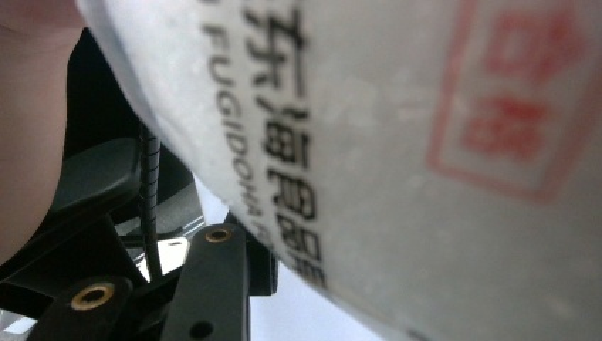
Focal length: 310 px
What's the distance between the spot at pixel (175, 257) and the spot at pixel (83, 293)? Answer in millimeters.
~1162 mm
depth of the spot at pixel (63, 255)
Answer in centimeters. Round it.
24 cm.
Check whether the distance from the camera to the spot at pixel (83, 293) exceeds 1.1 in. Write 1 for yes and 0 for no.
1
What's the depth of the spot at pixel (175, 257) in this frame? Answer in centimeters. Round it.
Roughly 112 cm from the viewpoint.
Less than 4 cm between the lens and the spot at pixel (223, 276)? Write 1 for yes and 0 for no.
0
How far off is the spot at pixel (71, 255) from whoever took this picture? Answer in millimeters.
Its depth is about 245 mm.
